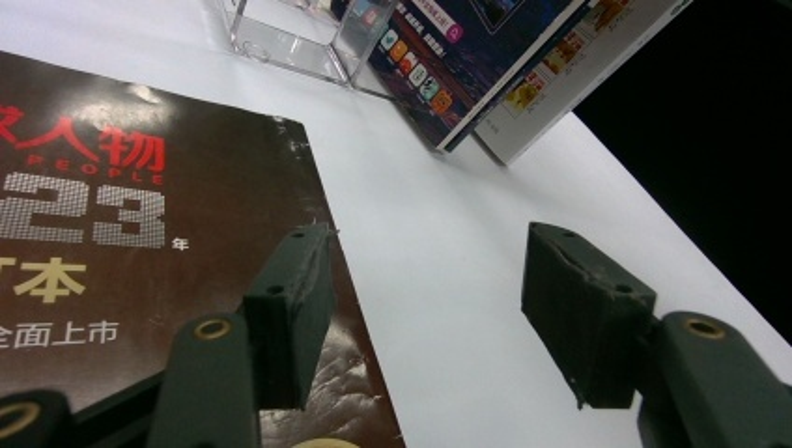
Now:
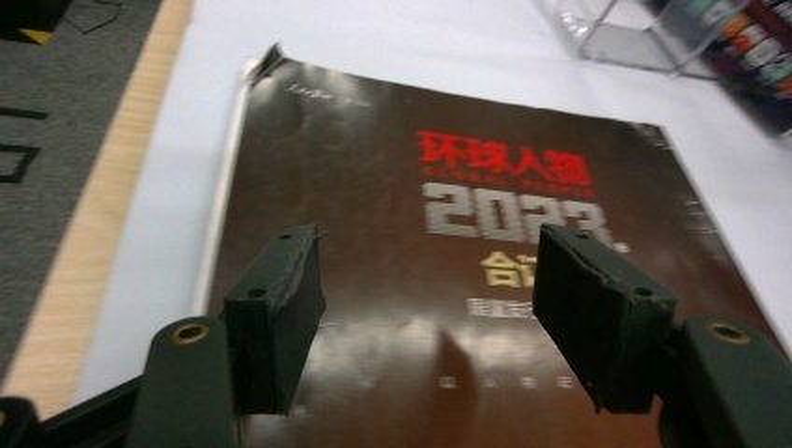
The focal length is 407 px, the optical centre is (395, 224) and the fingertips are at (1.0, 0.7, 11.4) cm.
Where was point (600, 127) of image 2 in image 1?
[209, 112]
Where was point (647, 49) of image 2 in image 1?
[321, 59]
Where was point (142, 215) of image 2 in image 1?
out of view
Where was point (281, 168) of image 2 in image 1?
out of view
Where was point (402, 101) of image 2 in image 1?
out of view
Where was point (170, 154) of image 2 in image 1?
out of view
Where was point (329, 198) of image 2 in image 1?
out of view
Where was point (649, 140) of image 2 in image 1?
[278, 134]
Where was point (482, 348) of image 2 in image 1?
out of view
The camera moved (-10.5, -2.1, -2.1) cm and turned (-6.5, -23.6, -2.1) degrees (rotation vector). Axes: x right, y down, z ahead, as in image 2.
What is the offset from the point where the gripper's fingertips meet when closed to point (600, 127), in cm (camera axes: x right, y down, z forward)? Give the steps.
Same point in image 1: (209, 112)
Lens distortion: small
Corrected for the turn = (209, 112) rotated by (6.5, 23.6, 2.1) degrees = (390, 69)
Shift in x = 390 - 600 = -210 px
Pixels from centre = 390 - 395 = -5 px
Depth = (focal length × move right - pixels from centre × move ahead) / shift = (407 × (-10.5) - (-5) × (-2.1)) / (-210) = (-4273.5 - 10.5) / (-210) = -4284 / (-210) = 20.4 cm
Right of the camera = (x - centre x) × depth / focal length = (600 - 395) × 20.4 / 407 = 10.3 cm
Down from the camera = (y - centre y) × depth / focal length = (127 - 224) × 20.4 / 407 = -4.9 cm
From the fingertips = (right, down, depth) - fingertips = (10.3, -4.9, 20.4) - (1.0, 0.7, 11.4) = (9.3, -5.6, 9.0) cm
Is that point where the fingertips would close? no
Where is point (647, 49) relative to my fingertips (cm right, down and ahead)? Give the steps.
Same point in image 1: (321, 59)
Lens distortion: small
Corrected for the turn = (321, 59) rotated by (6.5, 23.6, 2.1) degrees = (500, -1)
Shift in x = 500 - 647 = -147 px
Pixels from centre = 500 - 395 = 105 px
Depth = (focal length × move right - pixels from centre × move ahead) / shift = (407 × (-10.5) - 105 × (-2.1)) / (-147) = (-4273.5 - (-220.5)) / (-147) = -4053 / (-147) = 27.6 cm
Right of the camera ≈ 17.3 cm
Down from the camera ≈ -12.0 cm
From the fingertips = (right, down, depth) - fingertips = (17.3, -12.0, 27.6) - (1.0, 0.7, 11.4) = (16.3, -12.7, 16.2) cm
Is that point where the fingertips would close? no
